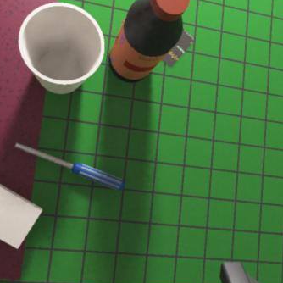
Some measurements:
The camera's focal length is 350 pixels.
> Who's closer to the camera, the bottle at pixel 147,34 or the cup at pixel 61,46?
The bottle
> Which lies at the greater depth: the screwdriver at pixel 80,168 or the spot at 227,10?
The spot at 227,10
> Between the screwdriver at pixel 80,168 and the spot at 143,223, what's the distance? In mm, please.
Approximately 103 mm
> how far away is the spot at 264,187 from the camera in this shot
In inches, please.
Approximately 18.6 in
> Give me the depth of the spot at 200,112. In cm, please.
Approximately 46.1 cm
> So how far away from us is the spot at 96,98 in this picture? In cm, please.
Approximately 42.8 cm
